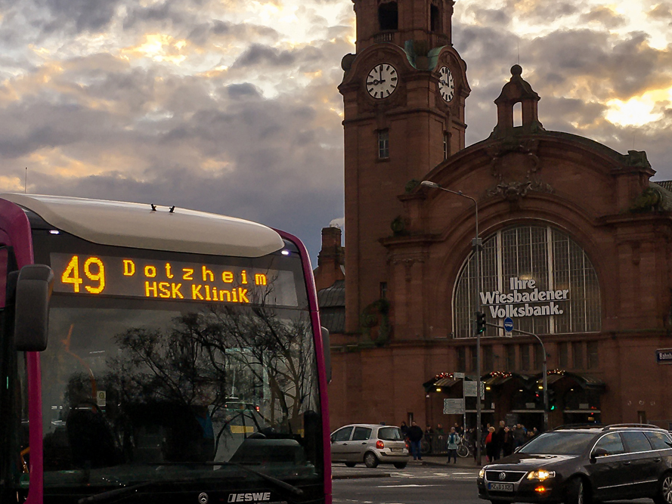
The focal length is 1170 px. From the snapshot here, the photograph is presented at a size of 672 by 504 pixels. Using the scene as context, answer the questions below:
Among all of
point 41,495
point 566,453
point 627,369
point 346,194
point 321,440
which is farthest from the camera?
point 346,194

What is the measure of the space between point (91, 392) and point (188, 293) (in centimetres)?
111

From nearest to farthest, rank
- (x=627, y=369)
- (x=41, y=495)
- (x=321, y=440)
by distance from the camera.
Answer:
1. (x=41, y=495)
2. (x=321, y=440)
3. (x=627, y=369)

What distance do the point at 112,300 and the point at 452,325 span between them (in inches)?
2223

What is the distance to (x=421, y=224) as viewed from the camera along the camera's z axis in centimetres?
6448

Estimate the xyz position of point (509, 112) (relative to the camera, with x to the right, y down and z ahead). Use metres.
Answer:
(9.38, -7.55, 64.68)

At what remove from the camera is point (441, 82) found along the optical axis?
69666 mm

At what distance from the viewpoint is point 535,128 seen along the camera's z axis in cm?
6091

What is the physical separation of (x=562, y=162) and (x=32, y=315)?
54.6 m

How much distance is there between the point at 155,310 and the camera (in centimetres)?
804

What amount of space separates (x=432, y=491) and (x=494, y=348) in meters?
34.4

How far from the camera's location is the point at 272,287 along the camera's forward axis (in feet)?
28.8

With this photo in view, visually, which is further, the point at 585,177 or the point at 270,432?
the point at 585,177

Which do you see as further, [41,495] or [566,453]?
[566,453]

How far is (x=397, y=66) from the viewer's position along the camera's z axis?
67.9 meters

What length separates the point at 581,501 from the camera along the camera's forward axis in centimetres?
2205

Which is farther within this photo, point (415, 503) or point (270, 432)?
point (415, 503)

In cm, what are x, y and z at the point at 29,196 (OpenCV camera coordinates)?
(-222, -41, 832)

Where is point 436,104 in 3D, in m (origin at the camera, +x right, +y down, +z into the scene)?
(5.77, -8.53, 68.56)

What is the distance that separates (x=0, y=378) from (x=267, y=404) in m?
1.87

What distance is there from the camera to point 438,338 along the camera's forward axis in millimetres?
63190

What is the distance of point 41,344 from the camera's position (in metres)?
7.08

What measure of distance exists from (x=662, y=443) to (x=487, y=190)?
126ft
